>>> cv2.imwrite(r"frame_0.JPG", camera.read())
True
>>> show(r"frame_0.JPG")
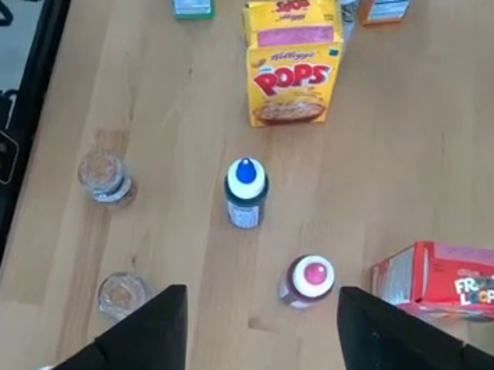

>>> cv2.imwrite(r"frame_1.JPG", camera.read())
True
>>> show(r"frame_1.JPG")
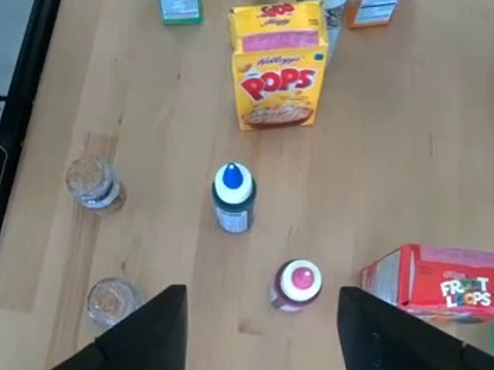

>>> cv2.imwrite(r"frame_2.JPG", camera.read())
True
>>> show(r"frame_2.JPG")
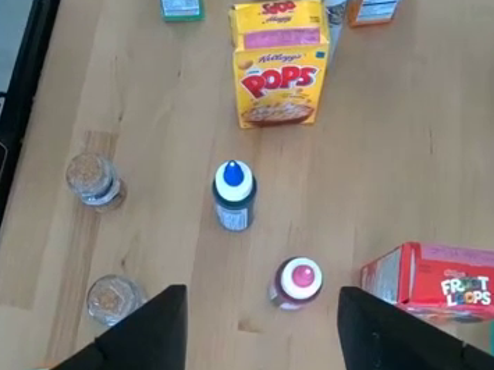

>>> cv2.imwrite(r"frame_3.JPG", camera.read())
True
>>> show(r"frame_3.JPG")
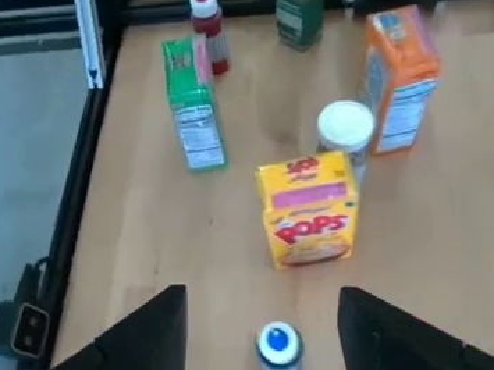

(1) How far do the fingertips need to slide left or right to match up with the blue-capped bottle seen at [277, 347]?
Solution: My estimate is 0.025 metres right.
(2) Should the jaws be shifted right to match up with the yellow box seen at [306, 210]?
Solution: Yes.
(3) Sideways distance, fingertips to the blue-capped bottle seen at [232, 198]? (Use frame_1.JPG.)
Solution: Something like 0.005 metres left.
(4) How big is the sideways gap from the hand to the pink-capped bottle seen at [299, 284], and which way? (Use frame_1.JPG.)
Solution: I'd say 0.040 metres right.
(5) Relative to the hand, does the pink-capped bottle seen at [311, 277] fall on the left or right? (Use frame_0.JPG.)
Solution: For the pink-capped bottle seen at [311, 277], it's right.
